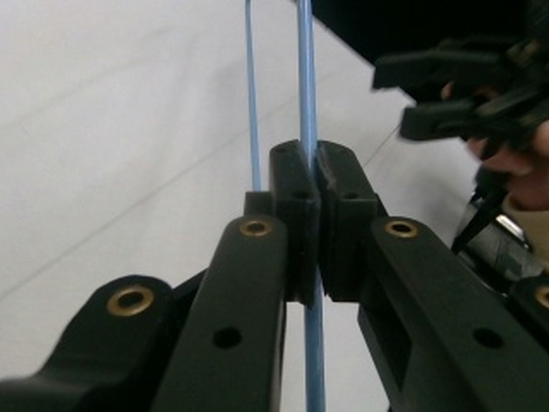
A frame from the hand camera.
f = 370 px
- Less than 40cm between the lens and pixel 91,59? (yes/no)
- yes
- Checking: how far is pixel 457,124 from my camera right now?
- 21.4cm
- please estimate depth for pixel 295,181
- 9.8cm
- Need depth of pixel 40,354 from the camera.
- 17.2cm
